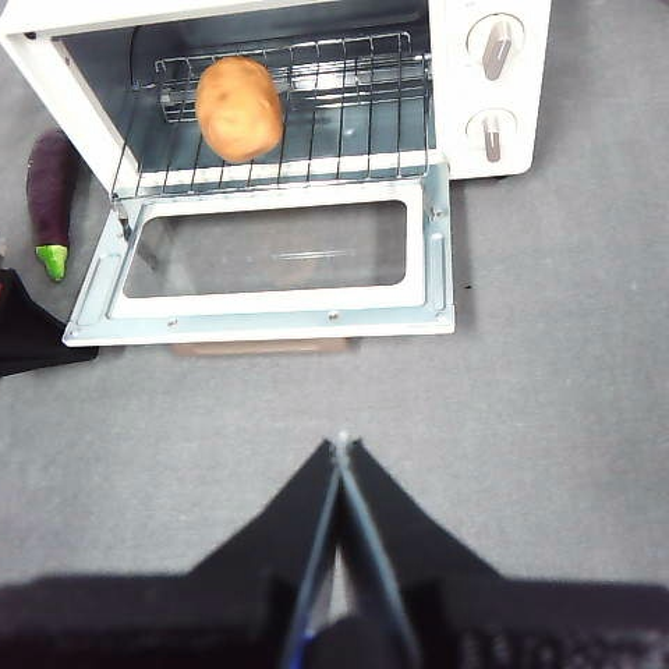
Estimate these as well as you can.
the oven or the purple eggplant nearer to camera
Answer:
The oven, by the look of it.
